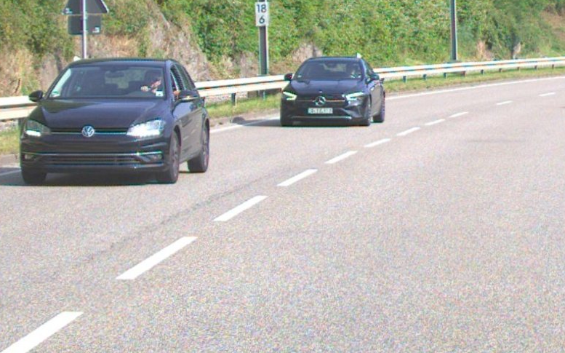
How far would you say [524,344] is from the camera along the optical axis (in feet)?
43.0

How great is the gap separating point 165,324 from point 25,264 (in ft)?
13.1

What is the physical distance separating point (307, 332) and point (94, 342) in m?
1.28

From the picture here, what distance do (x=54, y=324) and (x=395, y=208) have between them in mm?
10595

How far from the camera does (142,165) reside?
1143 inches

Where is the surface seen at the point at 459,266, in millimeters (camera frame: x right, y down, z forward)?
(1267, 636, 17873)

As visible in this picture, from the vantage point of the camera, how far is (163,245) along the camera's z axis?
19.5 m

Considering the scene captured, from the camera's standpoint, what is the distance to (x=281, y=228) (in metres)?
21.5

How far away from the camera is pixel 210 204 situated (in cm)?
2464

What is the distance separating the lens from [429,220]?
74.0 feet

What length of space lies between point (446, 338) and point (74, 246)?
668 cm

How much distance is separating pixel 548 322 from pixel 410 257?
4479mm

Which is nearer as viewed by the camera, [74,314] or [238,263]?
[74,314]

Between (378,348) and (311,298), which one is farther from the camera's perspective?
(311,298)

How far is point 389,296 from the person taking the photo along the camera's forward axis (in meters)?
15.8

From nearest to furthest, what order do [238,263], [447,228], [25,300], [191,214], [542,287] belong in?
[25,300], [542,287], [238,263], [447,228], [191,214]

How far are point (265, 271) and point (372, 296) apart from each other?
1.84 meters

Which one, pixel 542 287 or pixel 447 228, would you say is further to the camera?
pixel 447 228

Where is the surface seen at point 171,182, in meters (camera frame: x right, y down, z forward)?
(-1.26, 0.06, 28.63)

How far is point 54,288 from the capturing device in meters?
16.0

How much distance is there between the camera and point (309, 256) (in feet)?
61.2

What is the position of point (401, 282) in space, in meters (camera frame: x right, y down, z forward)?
(0.79, 0.70, 16.63)

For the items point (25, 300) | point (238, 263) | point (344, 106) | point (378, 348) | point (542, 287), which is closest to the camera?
point (378, 348)
